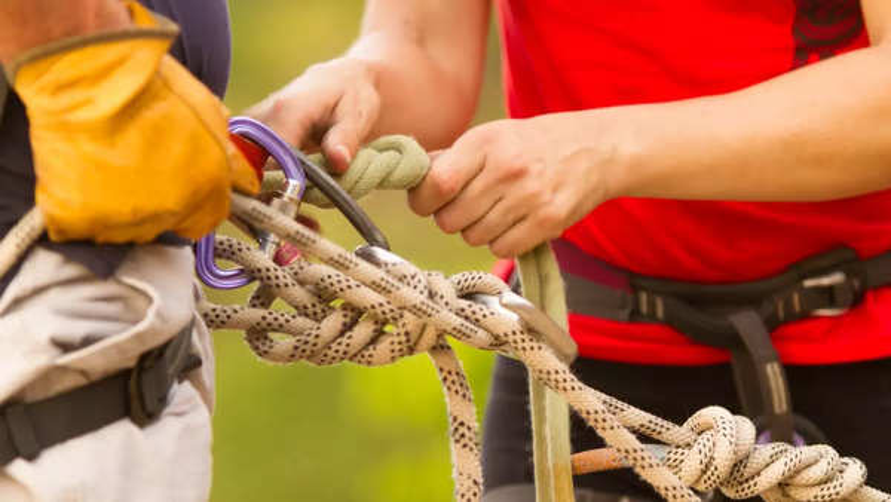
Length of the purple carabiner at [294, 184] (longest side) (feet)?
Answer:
It measures roughly 0.3 ft.
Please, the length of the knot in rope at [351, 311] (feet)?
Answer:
0.6 ft, roughly.
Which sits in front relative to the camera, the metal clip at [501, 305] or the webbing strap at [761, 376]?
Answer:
The metal clip is closest.
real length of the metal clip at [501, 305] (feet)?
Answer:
0.5 ft.
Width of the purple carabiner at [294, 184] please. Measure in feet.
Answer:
It measures about 0.2 ft.
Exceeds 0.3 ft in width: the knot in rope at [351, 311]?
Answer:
Nope
